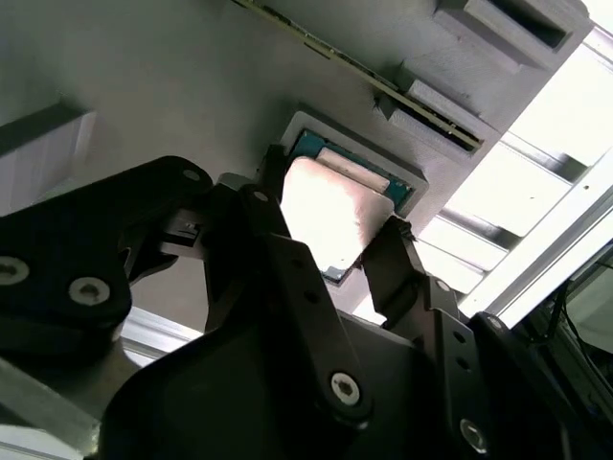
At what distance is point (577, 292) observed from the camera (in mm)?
1070

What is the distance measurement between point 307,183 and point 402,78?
50 mm

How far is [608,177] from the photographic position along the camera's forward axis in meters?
0.160

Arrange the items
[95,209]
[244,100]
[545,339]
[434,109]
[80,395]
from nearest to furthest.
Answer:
[80,395] < [95,209] < [434,109] < [244,100] < [545,339]

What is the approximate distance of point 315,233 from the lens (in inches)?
5.82

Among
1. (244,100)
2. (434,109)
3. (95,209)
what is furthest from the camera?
(244,100)

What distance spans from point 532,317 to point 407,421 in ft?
3.534

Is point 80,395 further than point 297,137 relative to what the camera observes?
No

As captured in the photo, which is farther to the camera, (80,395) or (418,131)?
(418,131)

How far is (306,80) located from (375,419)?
114 millimetres

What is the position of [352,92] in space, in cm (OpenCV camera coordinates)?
(1.8, -5.0, 13.9)

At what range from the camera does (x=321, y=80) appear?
13.8cm

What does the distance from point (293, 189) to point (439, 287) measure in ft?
0.195

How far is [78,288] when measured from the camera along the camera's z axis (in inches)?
2.42

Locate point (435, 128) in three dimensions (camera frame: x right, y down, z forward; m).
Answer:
(0.042, -0.032, 0.123)

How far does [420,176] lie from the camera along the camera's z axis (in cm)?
14.7

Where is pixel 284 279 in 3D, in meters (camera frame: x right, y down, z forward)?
(-0.004, 0.011, 0.080)

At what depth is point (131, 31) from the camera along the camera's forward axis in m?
0.131

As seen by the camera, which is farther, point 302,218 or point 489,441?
point 302,218

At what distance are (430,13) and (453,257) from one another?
0.109 metres

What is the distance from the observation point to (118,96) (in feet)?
0.469

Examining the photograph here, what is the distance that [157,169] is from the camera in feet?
0.330

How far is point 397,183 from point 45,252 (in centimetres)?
11.4
